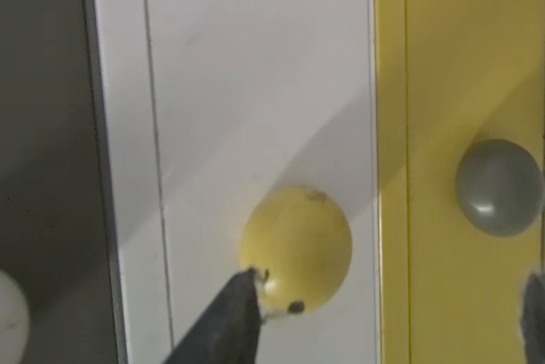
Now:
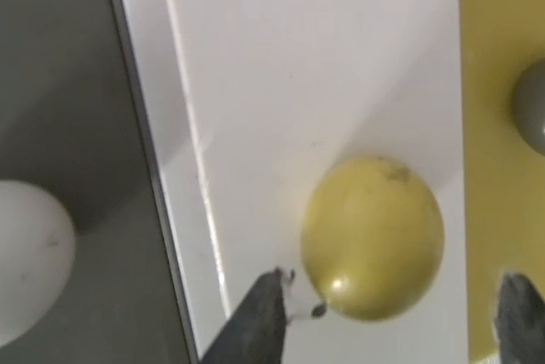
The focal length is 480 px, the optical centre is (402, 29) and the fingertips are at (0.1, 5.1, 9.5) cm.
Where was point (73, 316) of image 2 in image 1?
out of view
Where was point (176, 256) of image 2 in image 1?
[124, 340]
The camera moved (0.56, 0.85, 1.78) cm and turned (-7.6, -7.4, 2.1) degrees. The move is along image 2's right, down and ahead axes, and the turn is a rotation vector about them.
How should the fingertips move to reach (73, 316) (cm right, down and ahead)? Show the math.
Same point in image 1: out of view, so can't triangulate
Depth ≈ 11.3 cm
Right of the camera ≈ -7.7 cm
Down from the camera ≈ 6.3 cm
From the fingertips = (right, down, depth) - fingertips = (-7.7, 6.3, 11.3) - (0.1, 5.1, 9.5) = (-7.8, 1.2, 1.8) cm
Between the fingers? no
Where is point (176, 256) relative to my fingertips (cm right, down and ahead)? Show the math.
Same point in image 1: (124, 340)
Lens distortion: small
Corrected for the turn = (124, 340) rotated by (7.6, 7.4, -2.1) degrees = (226, 249)
Parallax in x = 226 - 176 = 50 px
Pixels from centre = 226 - 402 = -176 px
Depth = (focal length · move right - pixels from centre · move ahead) / parallax = (480 · 0.56 - (-176) · 1.78) / 50 = (268.8 - (-313.28)) / 50 = 582.08 / 50 = 11.6 cm
Right of the camera ≈ -5.4 cm
Down from the camera ≈ 5.1 cm
From the fingertips = (right, down, depth) - fingertips = (-5.4, 5.1, 11.6) - (0.1, 5.1, 9.5) = (-5.5, 0.0, 2.1) cm
Between the fingers? no
